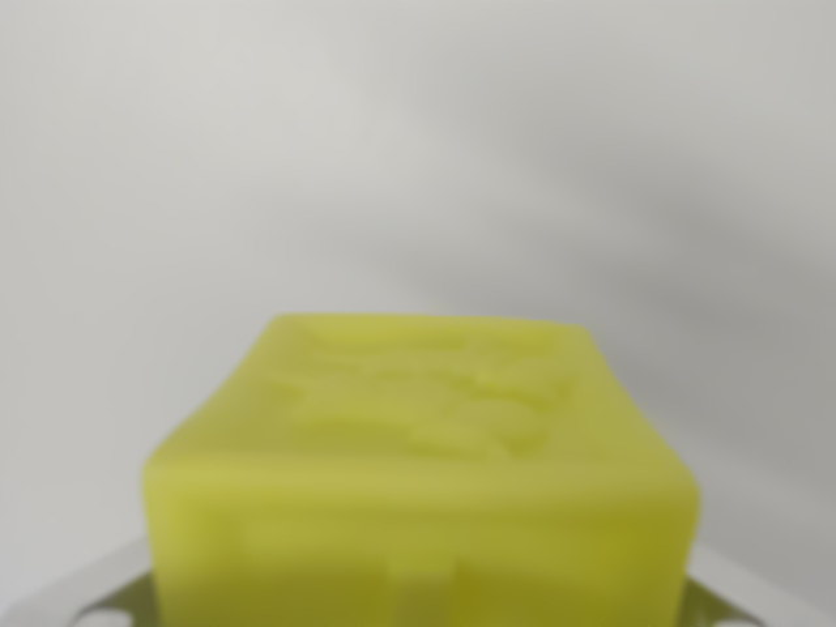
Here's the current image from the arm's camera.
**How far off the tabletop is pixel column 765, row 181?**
Its height is 0.000 meters.

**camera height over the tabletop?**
It's 0.339 meters up.

